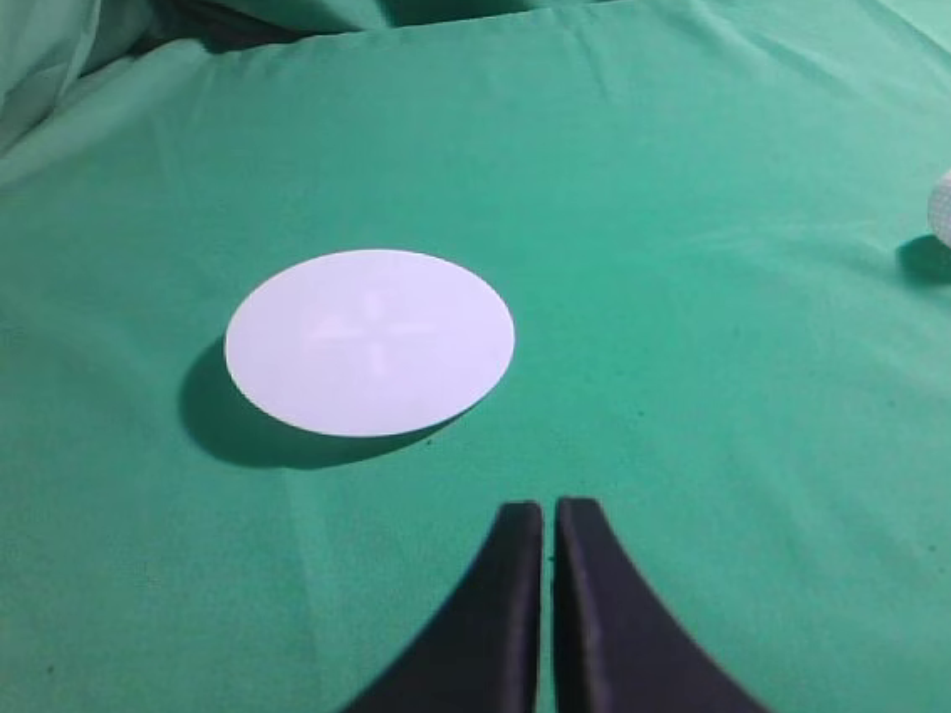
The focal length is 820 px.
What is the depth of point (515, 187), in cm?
45.1
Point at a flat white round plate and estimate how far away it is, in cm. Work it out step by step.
Location: (369, 339)
Edges: (225, 343), (514, 343)
Apparent size = 514 - 225 = 289 px
Real size: about 11.7 cm
Depth = focal length * real size / apparent size = 820 * 11.7 / 289 = 33.2 cm
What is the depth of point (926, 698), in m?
0.219
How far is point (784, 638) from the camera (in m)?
0.236
